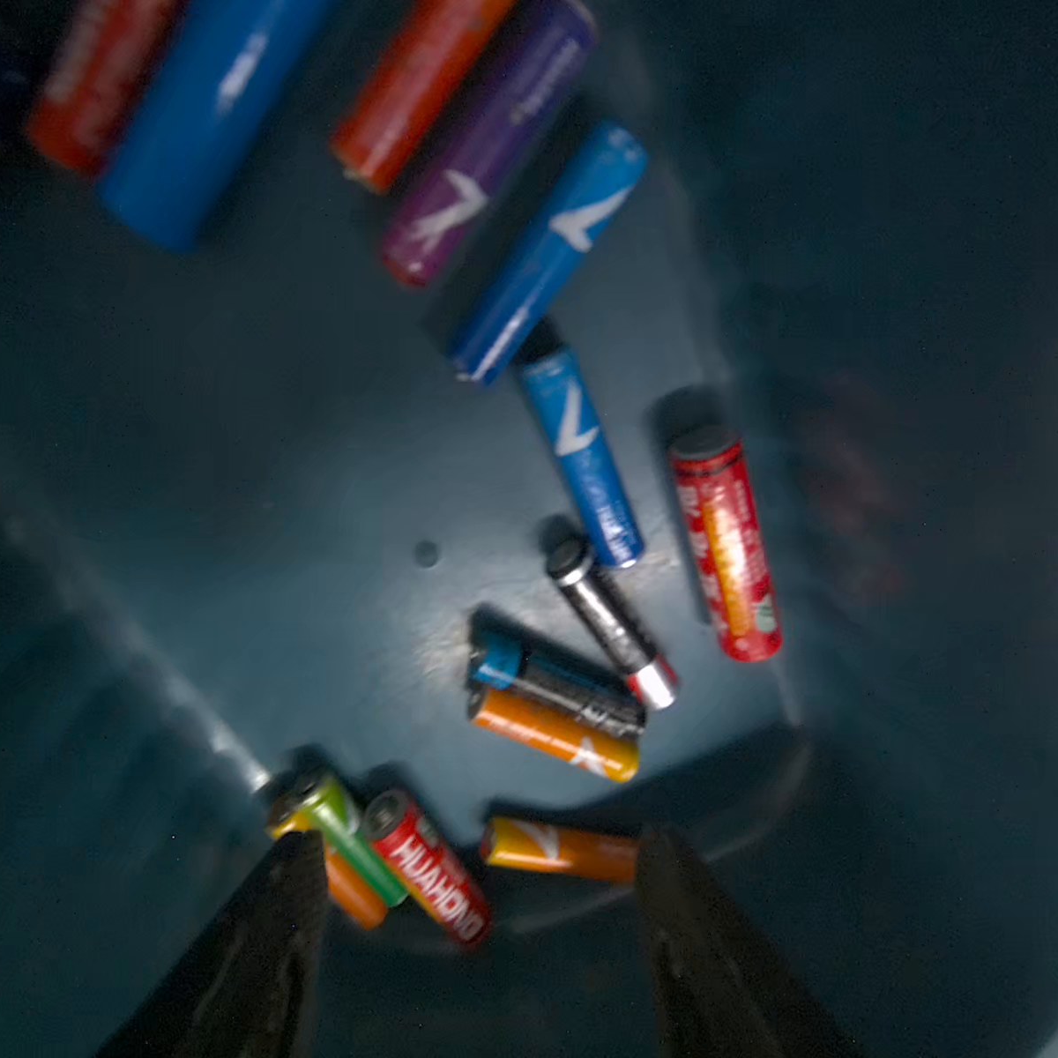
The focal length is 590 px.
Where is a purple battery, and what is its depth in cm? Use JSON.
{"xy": [533, 71], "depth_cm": 8.6}
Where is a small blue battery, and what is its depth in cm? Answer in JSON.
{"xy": [610, 163], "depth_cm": 9.1}
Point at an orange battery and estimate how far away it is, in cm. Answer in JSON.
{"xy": [457, 41], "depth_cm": 8.4}
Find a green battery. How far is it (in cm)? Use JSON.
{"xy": [316, 795], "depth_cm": 14.3}
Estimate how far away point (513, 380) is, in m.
0.11
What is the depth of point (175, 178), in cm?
8.6
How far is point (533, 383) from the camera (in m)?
0.11
